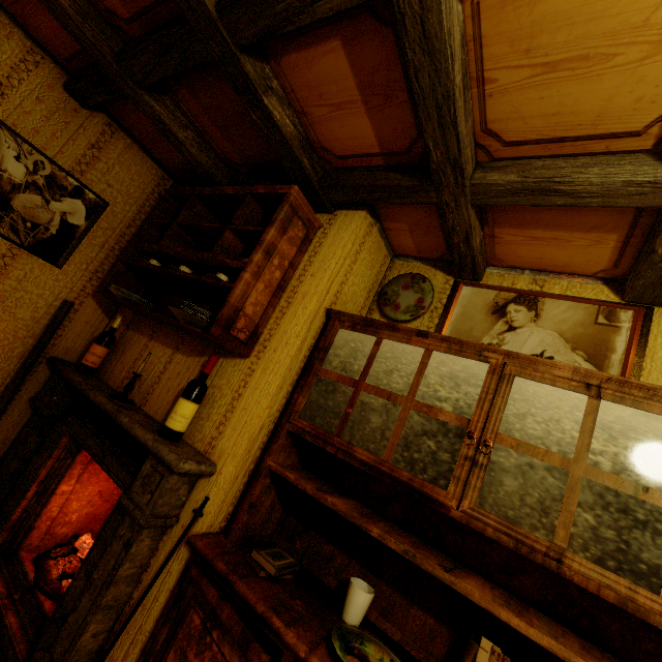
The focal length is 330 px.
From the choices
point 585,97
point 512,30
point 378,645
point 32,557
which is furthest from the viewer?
point 32,557

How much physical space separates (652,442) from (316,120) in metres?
1.88

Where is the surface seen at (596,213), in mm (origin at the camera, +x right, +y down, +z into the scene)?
(1159, -513, 1445)

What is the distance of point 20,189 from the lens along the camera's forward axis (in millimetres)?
2088

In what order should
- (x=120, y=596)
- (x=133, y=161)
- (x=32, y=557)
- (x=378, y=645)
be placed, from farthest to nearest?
(x=133, y=161)
(x=32, y=557)
(x=120, y=596)
(x=378, y=645)

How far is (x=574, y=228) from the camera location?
156 centimetres

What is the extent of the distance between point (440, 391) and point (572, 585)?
0.87m

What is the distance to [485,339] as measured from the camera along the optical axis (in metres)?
1.88

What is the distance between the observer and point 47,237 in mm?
2244

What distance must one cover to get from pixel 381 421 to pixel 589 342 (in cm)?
114

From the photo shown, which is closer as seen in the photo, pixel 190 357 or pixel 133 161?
pixel 190 357

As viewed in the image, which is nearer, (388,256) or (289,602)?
(289,602)

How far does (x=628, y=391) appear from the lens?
1.14 meters

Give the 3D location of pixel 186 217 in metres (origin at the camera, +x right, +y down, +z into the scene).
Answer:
(-1.04, -0.81, 2.38)

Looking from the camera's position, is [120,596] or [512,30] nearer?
[512,30]

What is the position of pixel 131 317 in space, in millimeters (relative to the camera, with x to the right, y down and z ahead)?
(-1543, -108, 2564)

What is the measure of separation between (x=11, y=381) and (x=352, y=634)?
2.62 meters

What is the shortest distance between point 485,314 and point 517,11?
1.34 metres

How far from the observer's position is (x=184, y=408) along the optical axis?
5.53 feet

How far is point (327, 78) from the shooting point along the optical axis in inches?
55.8

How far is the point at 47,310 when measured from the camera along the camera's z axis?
234 cm

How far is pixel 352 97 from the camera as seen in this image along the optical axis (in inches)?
57.1

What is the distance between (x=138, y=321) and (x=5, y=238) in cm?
88
